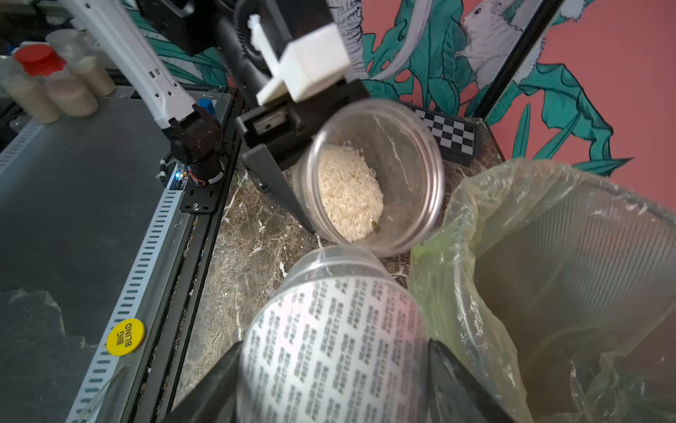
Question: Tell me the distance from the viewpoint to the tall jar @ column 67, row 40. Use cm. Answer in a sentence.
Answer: Its depth is about 54.7 cm.

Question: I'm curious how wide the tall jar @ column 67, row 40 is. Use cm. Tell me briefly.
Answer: The tall jar @ column 67, row 40: about 6.4 cm.

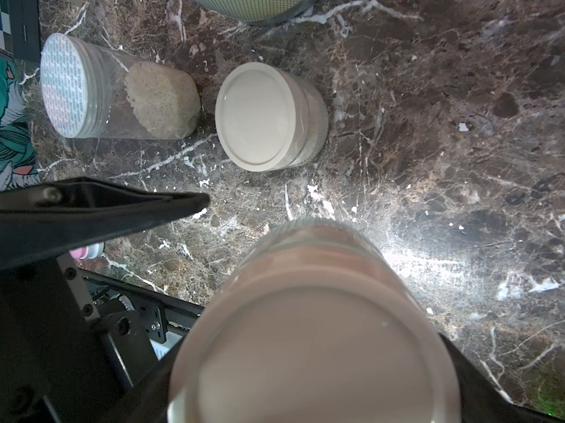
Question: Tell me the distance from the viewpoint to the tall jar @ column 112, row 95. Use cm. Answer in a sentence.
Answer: Its depth is about 23.9 cm.

